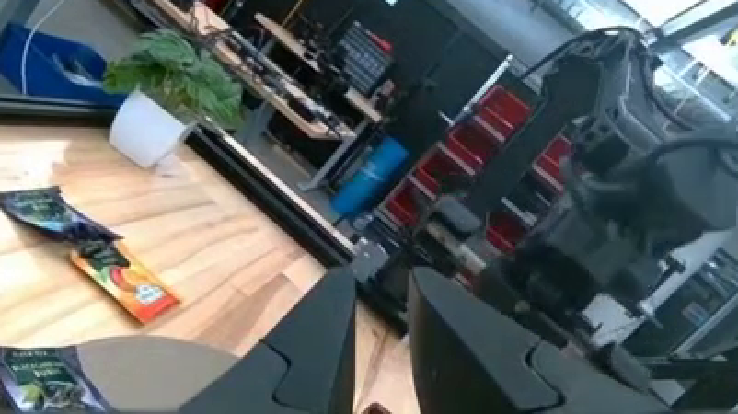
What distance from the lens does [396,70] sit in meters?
4.668

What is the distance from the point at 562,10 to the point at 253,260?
438.7 centimetres

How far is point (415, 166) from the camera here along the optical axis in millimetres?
4644

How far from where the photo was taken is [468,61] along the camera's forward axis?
4617 mm

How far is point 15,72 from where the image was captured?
8.134 feet

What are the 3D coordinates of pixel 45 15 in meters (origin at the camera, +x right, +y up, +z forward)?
(-1.641, 0.970, 2.879)

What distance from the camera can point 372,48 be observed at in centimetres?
468.2

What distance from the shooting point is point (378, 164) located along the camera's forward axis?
4.673 m

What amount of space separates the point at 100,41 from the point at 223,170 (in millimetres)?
3091

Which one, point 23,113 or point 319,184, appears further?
point 319,184

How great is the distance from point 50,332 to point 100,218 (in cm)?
15.8

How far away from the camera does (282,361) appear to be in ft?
0.227

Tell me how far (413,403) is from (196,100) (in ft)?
1.261

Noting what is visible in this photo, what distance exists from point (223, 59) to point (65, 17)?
6.133 ft

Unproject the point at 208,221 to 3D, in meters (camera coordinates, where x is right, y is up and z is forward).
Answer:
(-0.172, -0.016, 0.628)

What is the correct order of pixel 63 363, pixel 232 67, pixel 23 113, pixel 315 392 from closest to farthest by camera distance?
pixel 315 392
pixel 63 363
pixel 23 113
pixel 232 67

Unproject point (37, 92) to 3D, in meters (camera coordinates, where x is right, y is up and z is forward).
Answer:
(-1.448, 0.499, 2.491)

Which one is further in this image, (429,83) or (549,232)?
(429,83)

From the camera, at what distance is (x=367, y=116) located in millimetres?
4490

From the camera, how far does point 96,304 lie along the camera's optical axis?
0.386m

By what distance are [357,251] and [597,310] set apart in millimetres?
466

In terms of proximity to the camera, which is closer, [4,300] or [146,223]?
[4,300]

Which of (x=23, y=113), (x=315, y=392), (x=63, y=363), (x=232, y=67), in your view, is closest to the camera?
(x=315, y=392)
